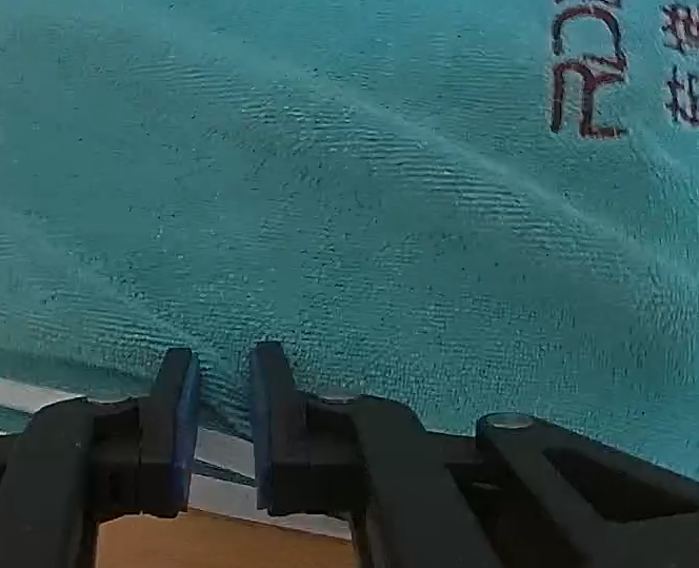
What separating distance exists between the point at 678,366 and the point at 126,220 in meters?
0.136

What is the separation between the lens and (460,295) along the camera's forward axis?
0.568 ft

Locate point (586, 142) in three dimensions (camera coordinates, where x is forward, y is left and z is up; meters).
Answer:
(0.180, -0.058, 0.032)

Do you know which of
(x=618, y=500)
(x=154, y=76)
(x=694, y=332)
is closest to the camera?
(x=618, y=500)

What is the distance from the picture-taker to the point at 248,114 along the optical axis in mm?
189

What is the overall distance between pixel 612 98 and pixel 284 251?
0.089 meters

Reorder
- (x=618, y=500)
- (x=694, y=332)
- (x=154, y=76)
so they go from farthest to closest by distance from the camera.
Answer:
(x=154, y=76) > (x=694, y=332) > (x=618, y=500)

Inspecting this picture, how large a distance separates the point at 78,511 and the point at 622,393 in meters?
0.127

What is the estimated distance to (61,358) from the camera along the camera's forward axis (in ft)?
0.544

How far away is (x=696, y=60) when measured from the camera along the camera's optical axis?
7.18 inches

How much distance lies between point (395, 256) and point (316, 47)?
0.198 feet

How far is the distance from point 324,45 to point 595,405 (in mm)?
111

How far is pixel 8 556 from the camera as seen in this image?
0.060 m

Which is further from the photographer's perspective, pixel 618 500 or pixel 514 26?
pixel 514 26

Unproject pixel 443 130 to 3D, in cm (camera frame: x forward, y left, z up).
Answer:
(18.4, -2.3, 3.6)

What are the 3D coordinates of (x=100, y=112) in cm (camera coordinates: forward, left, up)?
(19.6, 6.6, 4.5)

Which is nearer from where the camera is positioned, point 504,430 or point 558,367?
point 504,430

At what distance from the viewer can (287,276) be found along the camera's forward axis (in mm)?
179

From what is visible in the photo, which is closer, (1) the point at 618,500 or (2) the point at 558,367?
(1) the point at 618,500

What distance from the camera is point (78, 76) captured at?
199mm

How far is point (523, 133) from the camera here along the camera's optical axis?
182 millimetres

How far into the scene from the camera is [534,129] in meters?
0.183
